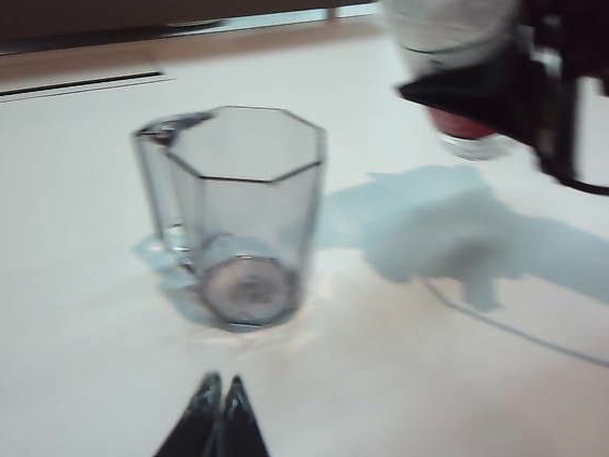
In the wrist camera view, aligning the jaws with the bottle takes a move of nine centimetres right and five centimetres up.
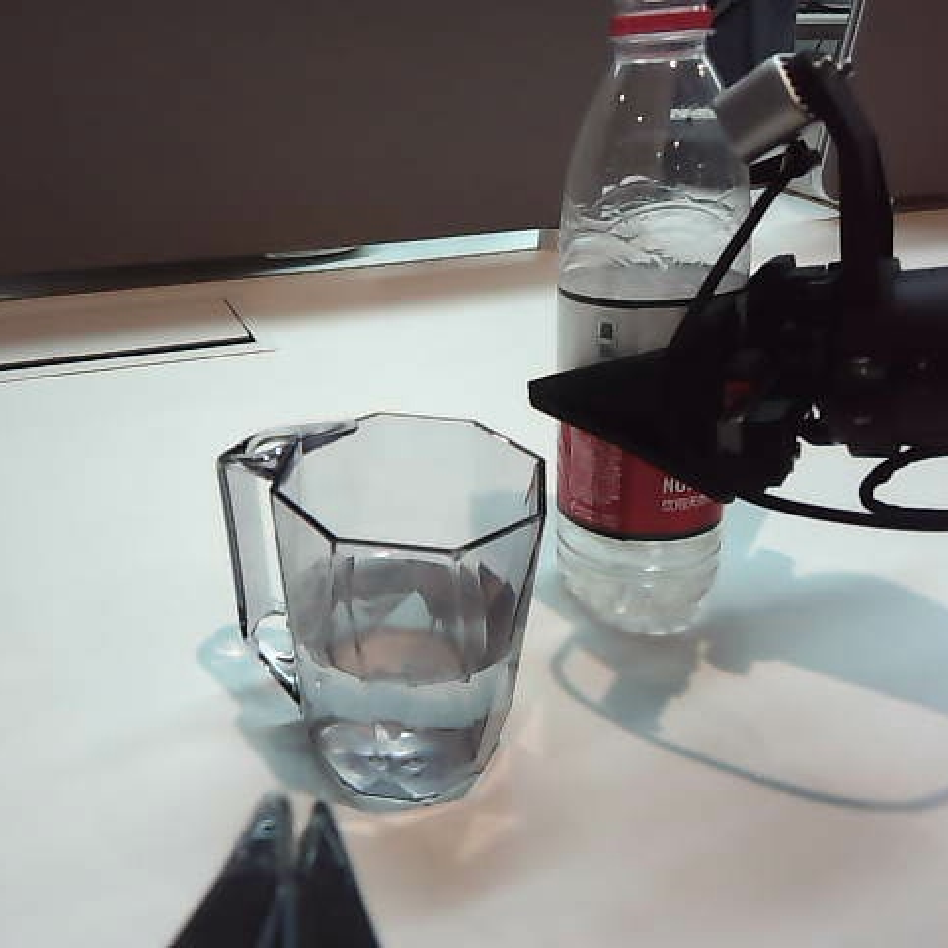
In the wrist camera view, aligning the jaws with the bottle takes a move of nine centimetres right and two centimetres up.
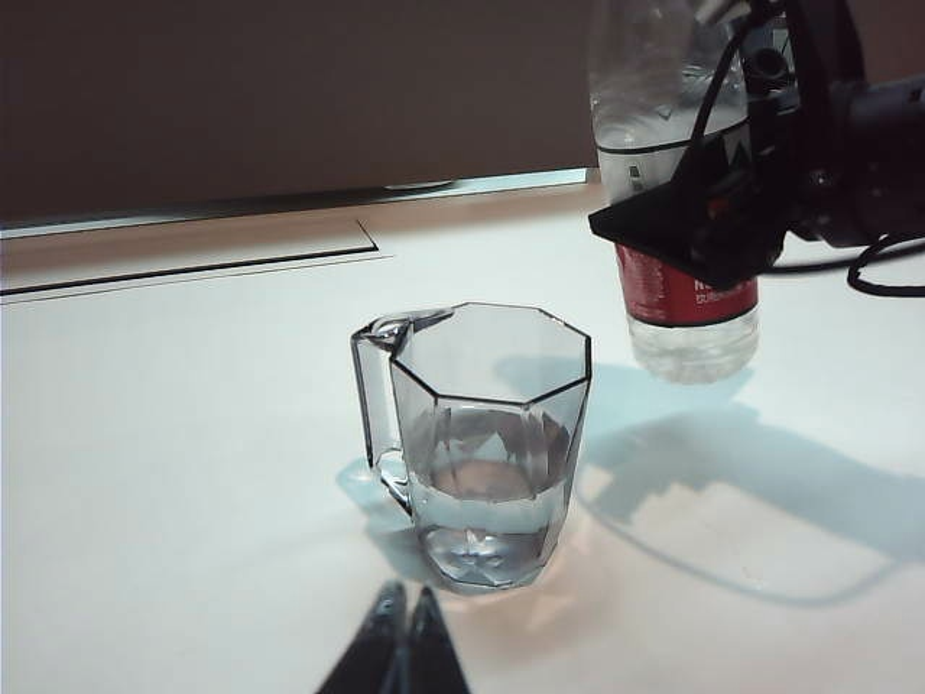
In the wrist camera view, aligning the jaws with the bottle takes a move of eight centimetres right and five centimetres up.
